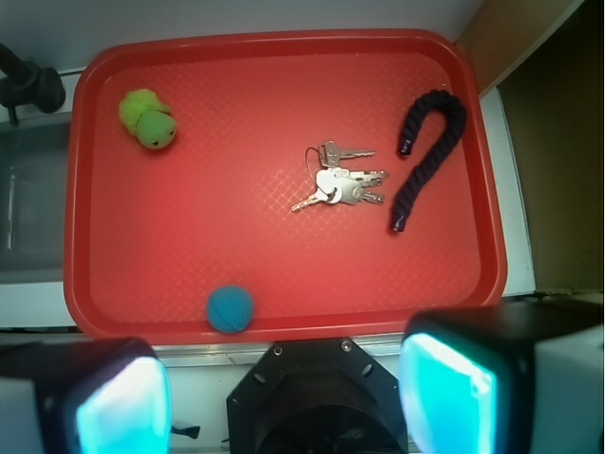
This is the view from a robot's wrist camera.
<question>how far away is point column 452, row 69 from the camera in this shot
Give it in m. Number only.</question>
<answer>0.313</answer>
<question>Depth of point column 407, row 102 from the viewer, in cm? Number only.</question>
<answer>31.2</answer>
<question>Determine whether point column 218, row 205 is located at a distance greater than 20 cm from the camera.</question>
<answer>yes</answer>
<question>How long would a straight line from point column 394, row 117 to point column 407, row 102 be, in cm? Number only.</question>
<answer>2.3</answer>
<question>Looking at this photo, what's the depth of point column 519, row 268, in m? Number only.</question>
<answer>0.299</answer>
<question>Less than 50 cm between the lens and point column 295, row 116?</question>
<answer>yes</answer>
